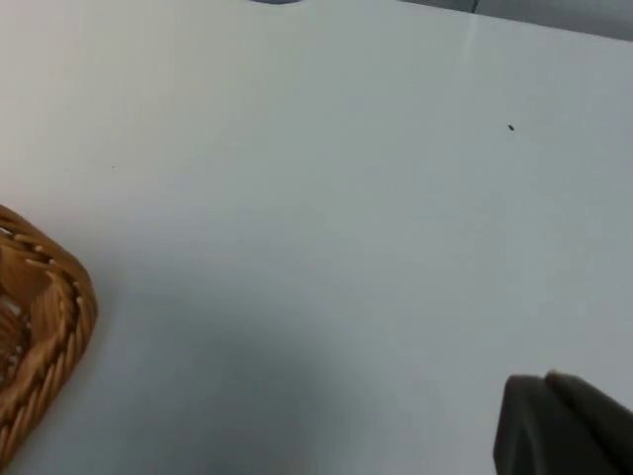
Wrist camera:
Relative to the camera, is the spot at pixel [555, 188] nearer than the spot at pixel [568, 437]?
no
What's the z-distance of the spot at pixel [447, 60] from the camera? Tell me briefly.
Roughly 50.9 cm.
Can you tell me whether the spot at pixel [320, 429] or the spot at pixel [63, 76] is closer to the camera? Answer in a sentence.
That would be the spot at pixel [320, 429].
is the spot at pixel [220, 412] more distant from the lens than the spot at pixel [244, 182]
no
